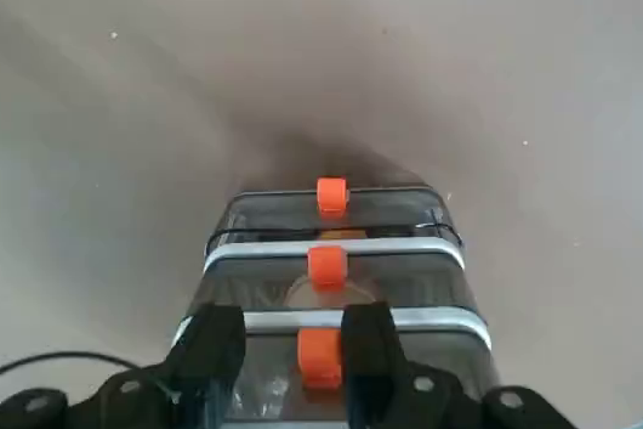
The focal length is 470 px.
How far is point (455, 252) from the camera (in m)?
0.23
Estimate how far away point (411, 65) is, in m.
0.24
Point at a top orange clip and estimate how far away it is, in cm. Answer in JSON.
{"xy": [320, 356], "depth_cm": 16.3}
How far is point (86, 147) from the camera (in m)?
0.27
